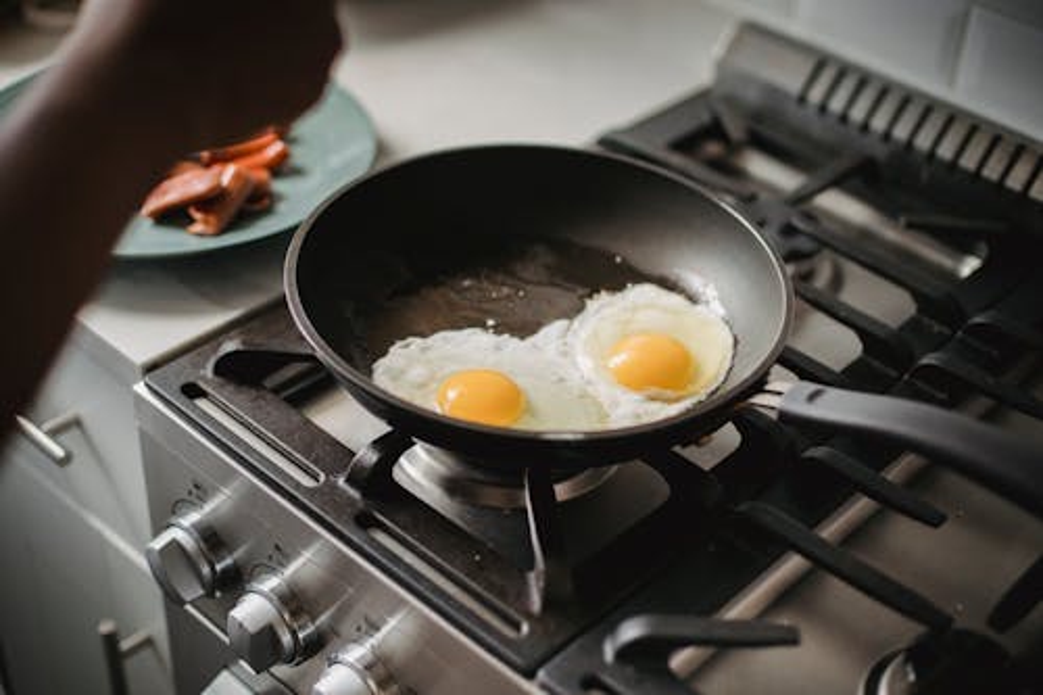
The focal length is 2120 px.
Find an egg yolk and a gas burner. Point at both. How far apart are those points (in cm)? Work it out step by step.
Egg yolk: pixel (482, 397), depth ≈ 104.6 cm
Gas burner: pixel (482, 478), depth ≈ 105.0 cm
Gap across the image ≈ 4.0 cm
Depth gap = 105.0 − 104.6 = 0.4 cm
Total distance = √(gap across the image² + depth gap²) = √(4.0² + 0.4²) = 4.0 cm
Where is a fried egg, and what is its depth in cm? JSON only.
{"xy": [491, 378], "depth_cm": 105.6}
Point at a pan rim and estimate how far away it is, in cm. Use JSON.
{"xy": [539, 435], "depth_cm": 95.9}
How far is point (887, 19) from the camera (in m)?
1.310
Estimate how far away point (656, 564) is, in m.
1.000
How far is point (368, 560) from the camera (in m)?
1.004
